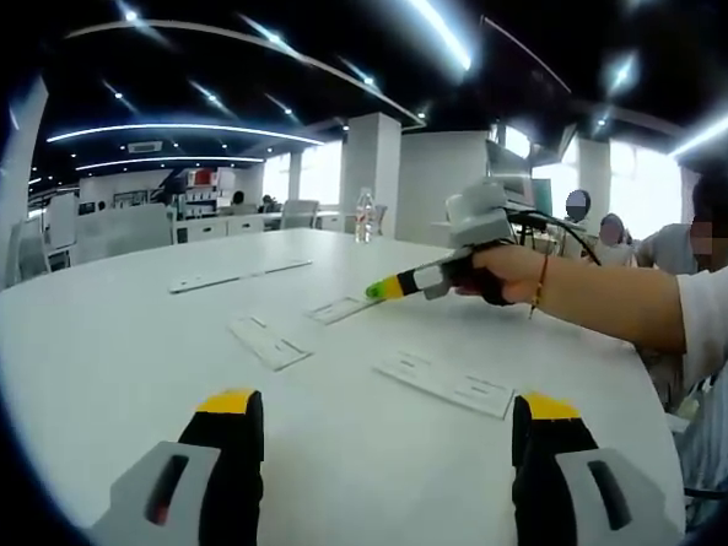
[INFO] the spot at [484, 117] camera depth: 3.5 meters
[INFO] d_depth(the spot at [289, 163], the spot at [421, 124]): 1.4 meters
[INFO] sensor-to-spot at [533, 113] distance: 0.7 meters
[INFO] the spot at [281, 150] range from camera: 5.8 meters
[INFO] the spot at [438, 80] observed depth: 2.7 meters
